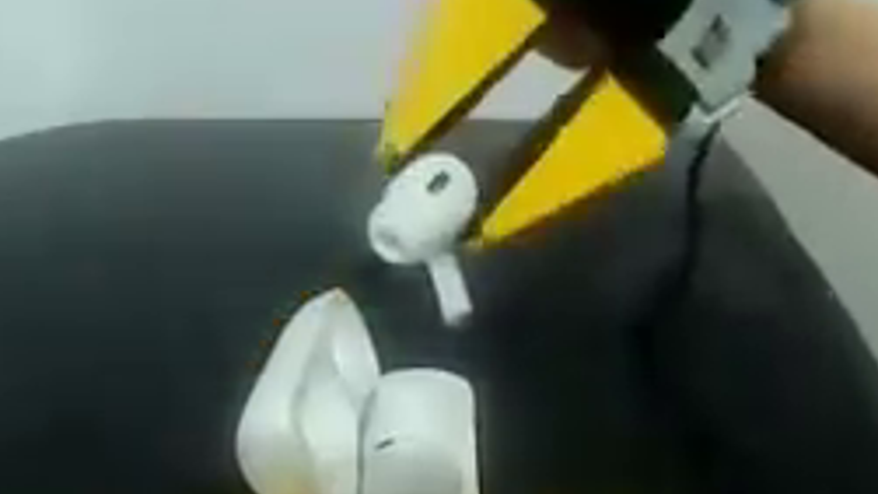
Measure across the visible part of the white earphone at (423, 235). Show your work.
Real span ≈ 1.7 cm
Edges: (365, 232), (459, 238)
Apparent span = √((459 − 365)² + (238 − 232)²) = 94 px
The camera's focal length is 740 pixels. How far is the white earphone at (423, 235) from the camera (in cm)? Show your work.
Depth = focal length × real span / apparent span = 740 × 1.7 / 94 = 13.4 cm
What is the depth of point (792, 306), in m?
0.241
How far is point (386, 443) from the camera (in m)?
0.104
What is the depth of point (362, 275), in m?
0.293
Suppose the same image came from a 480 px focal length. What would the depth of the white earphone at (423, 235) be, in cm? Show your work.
Depth = focal length × real span / apparent span = 480 × 1.7 / 94 = 8.7 cm
